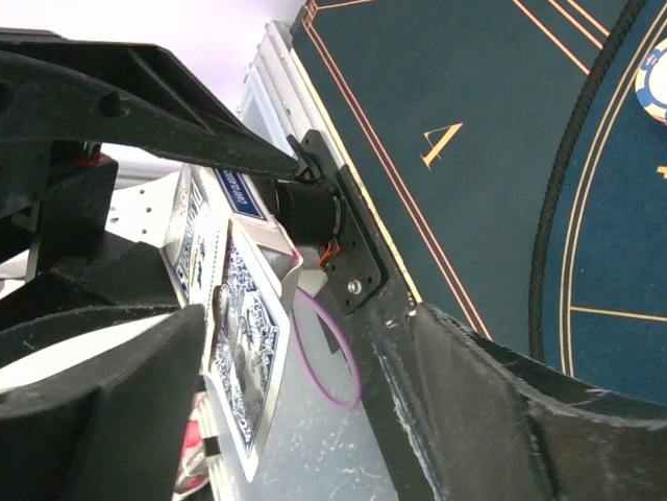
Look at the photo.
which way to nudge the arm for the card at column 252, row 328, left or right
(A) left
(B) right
A
